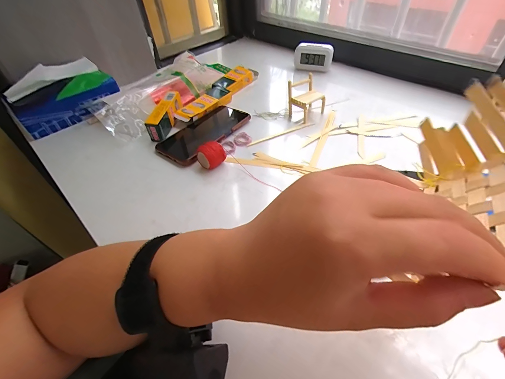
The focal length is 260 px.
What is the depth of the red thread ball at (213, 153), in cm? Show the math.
Edges: (198, 162), (224, 148)
Actual span: about 4.3 cm
Apparent span = sqrt((224 - 198)^2 + (162 - 148)^2) = 30 px
Distance from the camera = focal length * actual span / apparent span = 260 * 4.3 / 30 = 37.3 cm
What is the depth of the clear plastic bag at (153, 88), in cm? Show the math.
Edges: (106, 129), (224, 65)
Actual span: about 27.2 cm
Apparent span = sqrt((224 - 106)^2 + (129 - 65)^2) = 134 px
Distance from the camera = focal length * actual span / apparent span = 260 * 27.2 / 134 = 52.8 cm
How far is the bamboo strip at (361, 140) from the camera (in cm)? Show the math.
Edges: (360, 115), (361, 158)
Actual span: about 7.0 cm
Apparent span = sqrt((361 - 360)^2 + (158 - 115)^2) = 43 px
Distance from the camera = focal length * actual span / apparent span = 260 * 7.0 / 43 = 42.3 cm
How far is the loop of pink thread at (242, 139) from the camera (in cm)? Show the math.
Edges: (233, 139), (252, 139)
Actual span: about 3.1 cm
Apparent span = 252 - 233 = 19 px
Distance from the camera = focal length * actual span / apparent span = 260 * 3.1 / 19 = 42.4 cm
